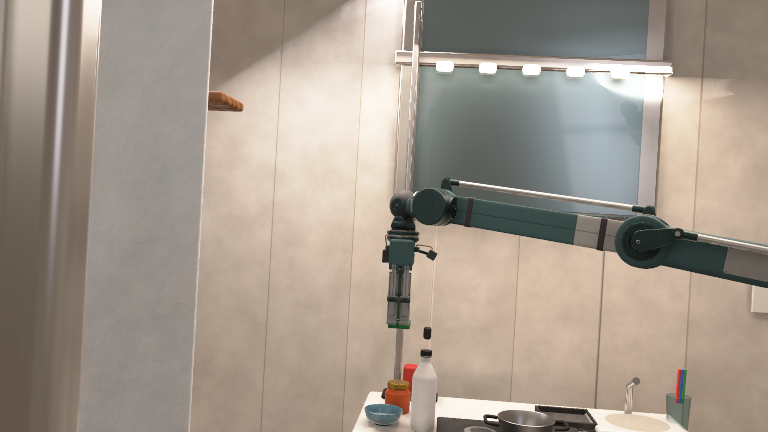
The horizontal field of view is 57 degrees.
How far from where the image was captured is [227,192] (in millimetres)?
2628

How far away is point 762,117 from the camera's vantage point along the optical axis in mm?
2466

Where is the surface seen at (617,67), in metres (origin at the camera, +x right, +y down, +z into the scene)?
(0.802, -0.510, 2.435)

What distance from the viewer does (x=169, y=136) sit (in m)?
1.37

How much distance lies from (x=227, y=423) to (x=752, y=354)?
1.89 metres

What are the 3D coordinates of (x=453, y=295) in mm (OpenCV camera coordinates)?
(251, 287, 2557)

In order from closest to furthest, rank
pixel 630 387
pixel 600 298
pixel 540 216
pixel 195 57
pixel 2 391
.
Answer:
1. pixel 2 391
2. pixel 195 57
3. pixel 540 216
4. pixel 630 387
5. pixel 600 298

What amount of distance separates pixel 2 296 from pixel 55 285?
0.02 meters

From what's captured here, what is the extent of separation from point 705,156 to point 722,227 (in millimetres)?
255

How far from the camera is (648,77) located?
8.025 feet

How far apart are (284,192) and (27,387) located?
2.41 m

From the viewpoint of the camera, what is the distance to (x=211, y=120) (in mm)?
2633

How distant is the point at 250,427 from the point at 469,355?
0.85 m

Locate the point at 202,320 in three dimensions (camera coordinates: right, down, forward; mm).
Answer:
(-675, 389, 2636)

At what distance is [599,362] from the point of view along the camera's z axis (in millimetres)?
2513

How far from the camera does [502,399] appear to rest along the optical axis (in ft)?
8.34

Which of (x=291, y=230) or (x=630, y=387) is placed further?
(x=291, y=230)

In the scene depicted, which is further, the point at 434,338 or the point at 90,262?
the point at 434,338

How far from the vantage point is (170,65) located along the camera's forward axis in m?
1.37

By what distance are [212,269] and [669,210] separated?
1.66 metres

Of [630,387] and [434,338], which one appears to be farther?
[434,338]

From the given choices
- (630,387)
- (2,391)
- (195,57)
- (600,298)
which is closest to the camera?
(2,391)

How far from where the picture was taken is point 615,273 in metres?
2.51
